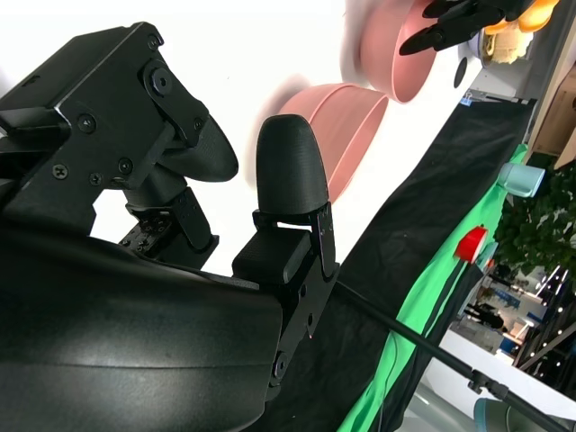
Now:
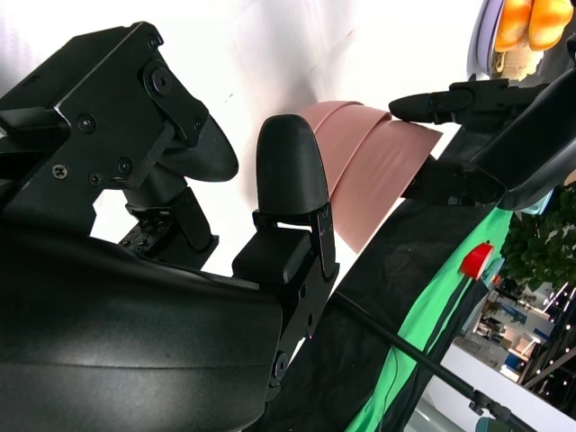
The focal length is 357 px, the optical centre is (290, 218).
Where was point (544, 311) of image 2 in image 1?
[537, 295]
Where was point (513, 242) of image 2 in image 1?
[505, 228]
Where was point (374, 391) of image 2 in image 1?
[375, 376]
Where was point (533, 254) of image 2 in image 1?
[525, 238]
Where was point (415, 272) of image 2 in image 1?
[411, 257]
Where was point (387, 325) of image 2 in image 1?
[385, 310]
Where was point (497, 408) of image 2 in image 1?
[495, 386]
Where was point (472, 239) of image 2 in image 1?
[467, 223]
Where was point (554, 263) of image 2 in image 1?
[546, 246]
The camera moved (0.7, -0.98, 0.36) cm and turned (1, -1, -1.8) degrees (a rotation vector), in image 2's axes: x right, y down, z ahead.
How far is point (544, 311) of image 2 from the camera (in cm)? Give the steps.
In image 1: (537, 295)
Lens distortion: small
Corrected for the turn = (537, 295) rotated by (-1, 1, 1.8) degrees = (545, 311)
Disparity in x = 545 - 544 = 1 px, too small to triangulate
Depth ≈ 489.3 cm
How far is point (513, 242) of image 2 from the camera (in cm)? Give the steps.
In image 1: (505, 228)
Lens distortion: small
Corrected for the turn = (505, 228) rotated by (-1, 1, 1.8) degrees = (513, 241)
Disparity in y = 241 - 242 = -1 px, too small to triangulate
Depth ≈ 296.1 cm
